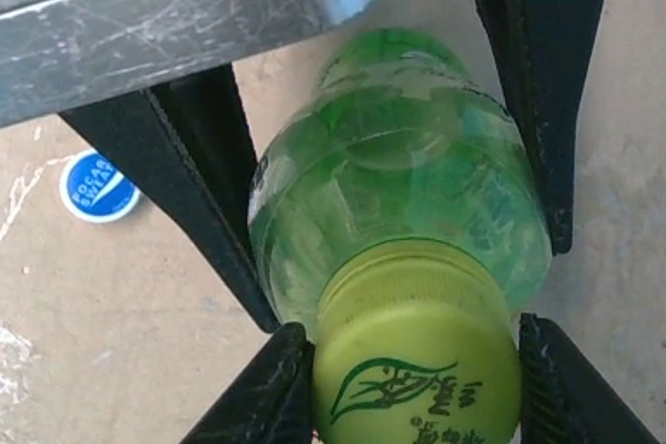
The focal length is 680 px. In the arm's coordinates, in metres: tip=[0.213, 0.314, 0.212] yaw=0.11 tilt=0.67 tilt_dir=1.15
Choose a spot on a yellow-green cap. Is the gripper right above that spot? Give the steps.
Yellow-green cap: pixel (417, 361)
Spot straight below the gripper: (418, 356)
Gap right in the image ~ -0.003 m
Gap up in the image ~ 0.001 m
Image right, in the arm's axes = (cos(yaw), sin(yaw)) = (cos(0.11), sin(0.11)) = (0.994, 0.110)
Image up, in the arm's axes = (-sin(yaw), cos(yaw)) = (-0.110, 0.994)
Move = gap right * image right + gap up * image up = -0.003 * (0.994, 0.110) + 0.001 * (-0.110, 0.994) = (-0.003, 0.001) m
Goal = tip + move = (0.213, 0.314) + (-0.003, 0.001) = (0.210, 0.315) m
Length of the move = sqrt((-0.003)**2 + 0.001**2) = 0.003 m
Lined up (within 0.02 m)? 0.003 < 0.02, so yes
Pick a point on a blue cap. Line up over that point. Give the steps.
Blue cap: pixel (94, 190)
Spot straight below the gripper: (418, 356)
Gap right in the image ~ -0.056 m
Gap up in the image ~ 0.022 m
Image right, in the arm's axes = (cos(yaw), sin(yaw)) = (cos(0.11), sin(0.11)) = (0.994, 0.110)
Image up, in the arm's axes = (-sin(yaw), cos(yaw)) = (-0.110, 0.994)
Move = gap right * image right + gap up * image up = -0.056 * (0.994, 0.110) + 0.022 * (-0.110, 0.994) = (-0.058, 0.016) m
Goal = tip + move = (0.213, 0.314) + (-0.058, 0.016) = (0.155, 0.330) m
Length of the move = sqrt((-0.058)**2 + 0.016**2) = 0.060 m
Lined up before the move (within 0.02 m)? 0.060 >= 0.02, so no
